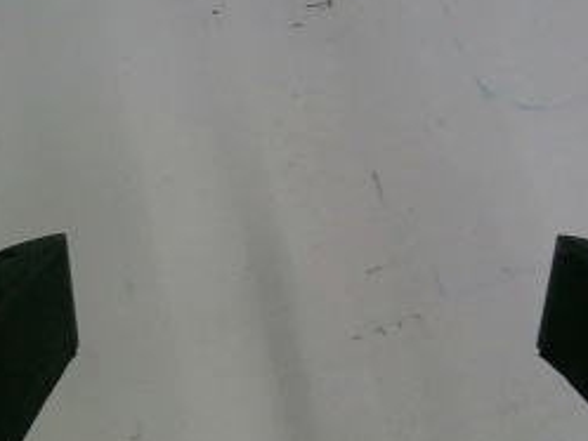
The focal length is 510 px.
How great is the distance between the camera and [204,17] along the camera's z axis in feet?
0.83

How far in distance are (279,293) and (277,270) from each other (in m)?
0.01

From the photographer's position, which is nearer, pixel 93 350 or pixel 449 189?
pixel 93 350

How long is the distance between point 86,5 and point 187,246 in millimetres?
131

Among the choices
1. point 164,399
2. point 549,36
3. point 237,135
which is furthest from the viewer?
point 549,36

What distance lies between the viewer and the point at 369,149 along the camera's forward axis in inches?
9.81

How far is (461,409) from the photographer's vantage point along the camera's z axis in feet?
0.77

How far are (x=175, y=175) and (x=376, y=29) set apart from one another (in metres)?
0.12

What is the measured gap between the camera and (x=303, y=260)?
238 millimetres

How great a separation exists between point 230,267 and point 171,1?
136mm

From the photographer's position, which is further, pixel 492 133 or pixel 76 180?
pixel 492 133

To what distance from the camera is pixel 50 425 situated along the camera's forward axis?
216 millimetres

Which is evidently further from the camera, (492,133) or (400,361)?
(492,133)

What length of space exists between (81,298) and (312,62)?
6.18 inches

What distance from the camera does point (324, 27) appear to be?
0.26 m

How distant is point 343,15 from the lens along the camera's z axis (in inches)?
10.19

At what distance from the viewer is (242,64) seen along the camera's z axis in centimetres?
25.0

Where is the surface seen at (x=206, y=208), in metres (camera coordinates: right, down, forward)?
(-0.041, -0.005, 0.238)

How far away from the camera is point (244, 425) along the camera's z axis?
0.23 meters

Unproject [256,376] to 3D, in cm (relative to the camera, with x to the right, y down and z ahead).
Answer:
(-1.7, 7.0, 22.8)

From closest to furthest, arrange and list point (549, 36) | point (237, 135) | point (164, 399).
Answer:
1. point (164, 399)
2. point (237, 135)
3. point (549, 36)

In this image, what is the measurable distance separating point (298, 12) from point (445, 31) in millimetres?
74

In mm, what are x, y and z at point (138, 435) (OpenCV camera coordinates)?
(-69, 95, 220)
